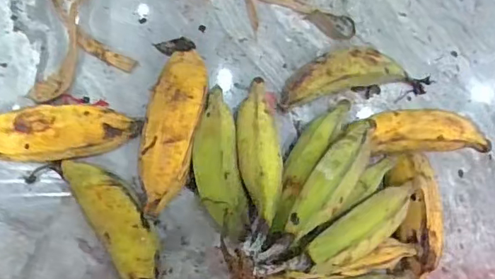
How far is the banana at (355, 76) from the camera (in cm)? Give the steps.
Edge pixels: (280, 97), (430, 78)
Real size ≈ 11.9 cm
Size in the image = sqrt((430 - 280)^2 + (97 - 78)^2) = 151 px
Focal length ≈ 490 px
Depth = focal length * real size / size in the image = 490 * 11.9 / 151 = 38.6 cm
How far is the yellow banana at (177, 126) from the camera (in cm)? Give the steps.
Edge pixels: (183, 37), (157, 215)
Real size ≈ 13.3 cm
Size in the image = sqrt((183 - 157)^2 + (215 - 37)^2) = 180 px
Depth = focal length * real size / size in the image = 490 * 13.3 / 180 = 36.2 cm
